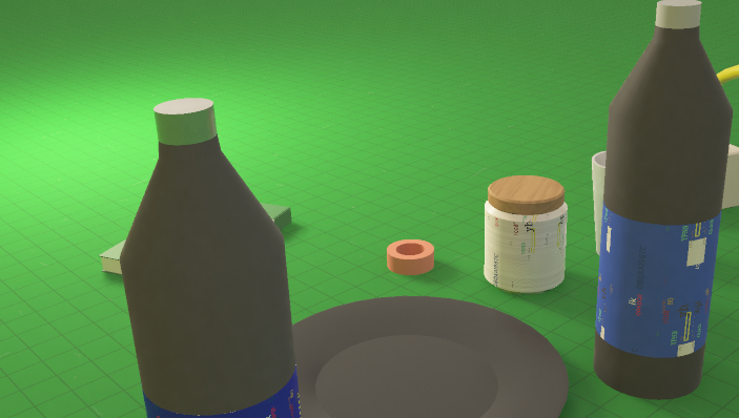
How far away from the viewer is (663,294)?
666mm

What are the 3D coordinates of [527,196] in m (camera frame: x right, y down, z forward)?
(0.155, -0.012, 0.846)

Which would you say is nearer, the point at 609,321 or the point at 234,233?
the point at 234,233

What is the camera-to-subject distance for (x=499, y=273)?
874 mm

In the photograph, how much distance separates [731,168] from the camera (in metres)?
1.03

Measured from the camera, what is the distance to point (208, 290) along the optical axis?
42.2 cm

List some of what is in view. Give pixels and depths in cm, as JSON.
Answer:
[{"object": "jar", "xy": [525, 234], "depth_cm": 84.5}, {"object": "plate", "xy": [423, 382], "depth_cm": 73.3}, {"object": "bottle", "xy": [661, 212], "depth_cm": 64.2}]

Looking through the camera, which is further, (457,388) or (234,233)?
(457,388)

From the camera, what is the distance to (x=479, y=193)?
1.14 metres

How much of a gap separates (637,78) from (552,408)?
0.855 feet

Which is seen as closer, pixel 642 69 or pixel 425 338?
pixel 642 69

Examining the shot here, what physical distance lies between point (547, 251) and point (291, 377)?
43.8cm

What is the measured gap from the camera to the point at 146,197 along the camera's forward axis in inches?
17.17

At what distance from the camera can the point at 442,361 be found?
76.1 cm

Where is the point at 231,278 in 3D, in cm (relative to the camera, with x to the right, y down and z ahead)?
(-6.8, 3.5, 42.5)

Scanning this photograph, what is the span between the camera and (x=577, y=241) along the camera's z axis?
0.99 metres

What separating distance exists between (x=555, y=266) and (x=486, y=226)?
80 mm

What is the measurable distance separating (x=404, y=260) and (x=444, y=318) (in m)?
0.12
